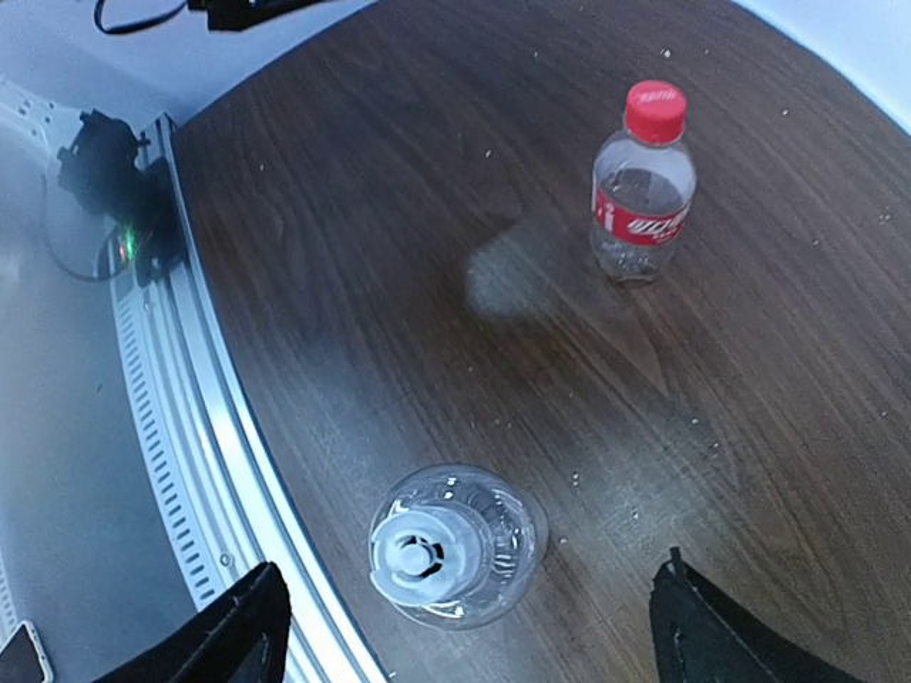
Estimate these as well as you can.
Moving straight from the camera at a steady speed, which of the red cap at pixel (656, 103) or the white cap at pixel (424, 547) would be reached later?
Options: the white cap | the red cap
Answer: the red cap
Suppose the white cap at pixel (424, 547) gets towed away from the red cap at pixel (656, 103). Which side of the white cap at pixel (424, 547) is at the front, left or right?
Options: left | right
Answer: left
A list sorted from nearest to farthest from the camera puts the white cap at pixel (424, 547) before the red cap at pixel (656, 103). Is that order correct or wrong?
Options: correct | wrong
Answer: correct
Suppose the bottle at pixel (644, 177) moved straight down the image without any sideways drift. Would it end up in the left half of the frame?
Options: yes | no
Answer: no
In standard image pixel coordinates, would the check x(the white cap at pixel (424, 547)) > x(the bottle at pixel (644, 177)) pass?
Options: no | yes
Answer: no
